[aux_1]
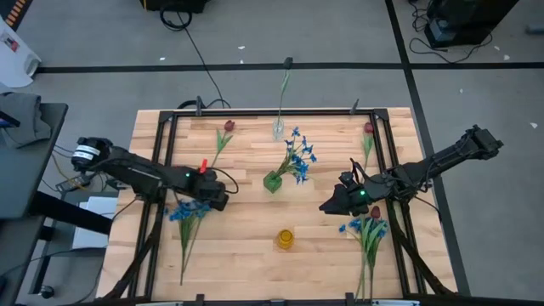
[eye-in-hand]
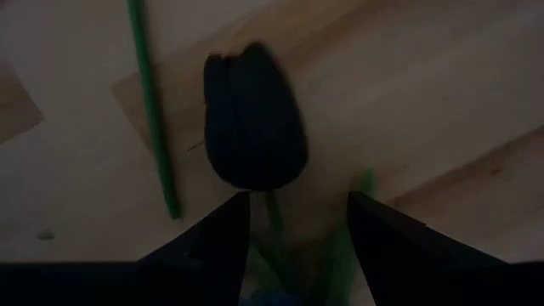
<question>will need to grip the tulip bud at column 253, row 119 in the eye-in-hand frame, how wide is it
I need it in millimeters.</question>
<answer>about 36mm</answer>
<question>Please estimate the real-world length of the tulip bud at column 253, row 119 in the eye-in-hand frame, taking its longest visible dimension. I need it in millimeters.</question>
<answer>about 55mm</answer>
